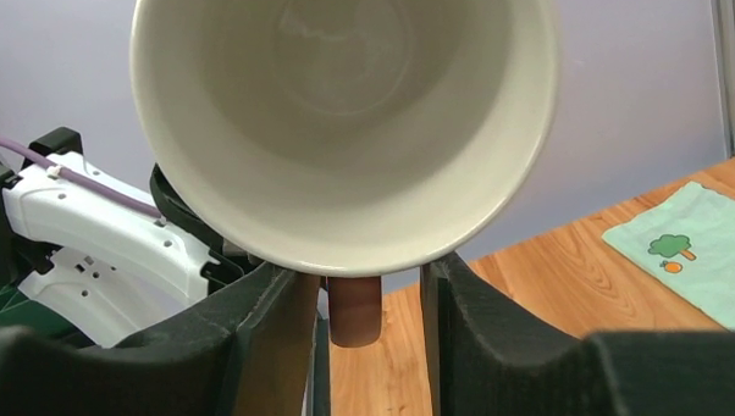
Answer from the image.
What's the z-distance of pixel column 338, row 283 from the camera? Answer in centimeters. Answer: approximately 13.2 cm
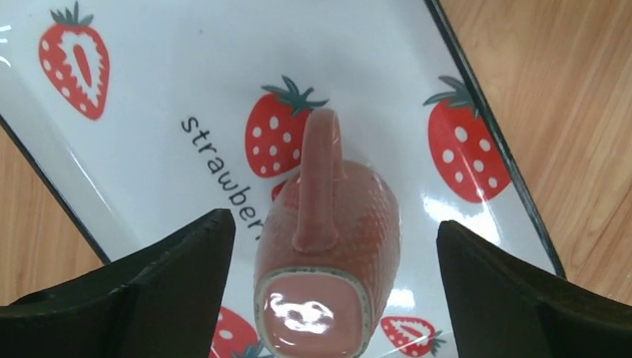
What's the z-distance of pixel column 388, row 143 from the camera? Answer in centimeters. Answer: approximately 26.1 cm
